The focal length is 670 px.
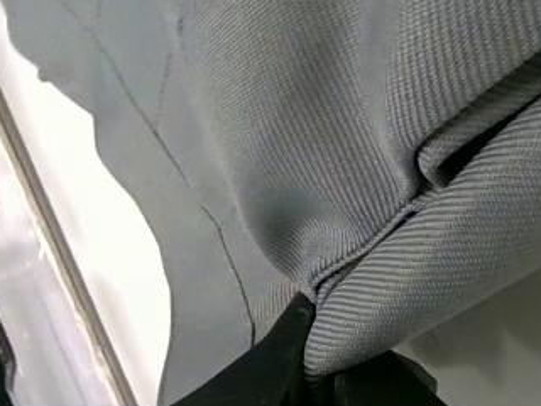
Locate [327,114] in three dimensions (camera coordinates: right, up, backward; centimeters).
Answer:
(0.9, 1.4, -10.5)

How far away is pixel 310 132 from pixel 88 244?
281mm

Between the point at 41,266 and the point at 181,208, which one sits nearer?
the point at 181,208

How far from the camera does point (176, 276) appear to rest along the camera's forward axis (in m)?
0.224

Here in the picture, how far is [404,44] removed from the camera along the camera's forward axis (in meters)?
0.085

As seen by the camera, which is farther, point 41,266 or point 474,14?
point 41,266

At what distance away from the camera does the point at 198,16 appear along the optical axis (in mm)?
118

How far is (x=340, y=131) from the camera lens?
104 mm

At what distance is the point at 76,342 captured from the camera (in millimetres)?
443

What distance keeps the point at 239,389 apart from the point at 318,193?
0.035m

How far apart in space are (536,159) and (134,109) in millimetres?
152

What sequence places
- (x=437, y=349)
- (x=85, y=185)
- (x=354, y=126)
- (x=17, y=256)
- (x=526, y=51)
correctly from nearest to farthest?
(x=526, y=51)
(x=354, y=126)
(x=437, y=349)
(x=85, y=185)
(x=17, y=256)

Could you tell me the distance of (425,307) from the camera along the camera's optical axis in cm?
9.6

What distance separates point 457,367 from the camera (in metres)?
0.141

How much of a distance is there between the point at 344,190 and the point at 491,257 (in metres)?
0.026

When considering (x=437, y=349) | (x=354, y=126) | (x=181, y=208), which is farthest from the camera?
(x=181, y=208)

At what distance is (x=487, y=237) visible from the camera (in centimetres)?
8.7

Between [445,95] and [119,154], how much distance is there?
16.6 cm

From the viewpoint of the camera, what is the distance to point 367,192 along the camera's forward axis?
103 millimetres

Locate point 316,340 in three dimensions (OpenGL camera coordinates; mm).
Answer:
(7, -22, -104)

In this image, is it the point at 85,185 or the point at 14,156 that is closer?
the point at 85,185

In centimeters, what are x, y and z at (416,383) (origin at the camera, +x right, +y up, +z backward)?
(1.9, -2.4, -8.6)
